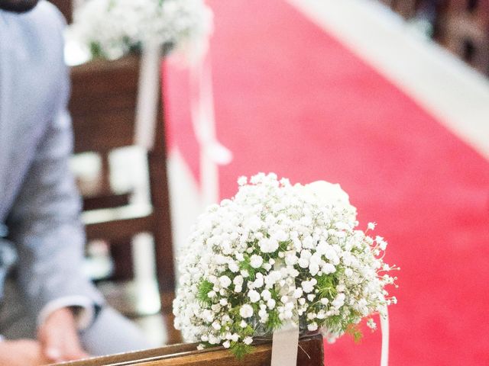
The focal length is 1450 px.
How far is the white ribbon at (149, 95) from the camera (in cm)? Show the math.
Opposite edges: (152, 41), (143, 149)
Physical span: about 22.0 cm
Span in pixels = sqrt((152 - 143)^2 + (149 - 41)^2) = 108 px
Depth = focal length * physical span / span in pixels = 1450 * 22.0 / 108 = 295.4 cm
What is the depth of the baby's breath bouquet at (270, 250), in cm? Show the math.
Opposite edges: (177, 278), (396, 278)
Physical span: about 25.2 cm
Span in pixels = 396 - 177 = 219 px
Depth = focal length * physical span / span in pixels = 1450 * 25.2 / 219 = 166.8 cm
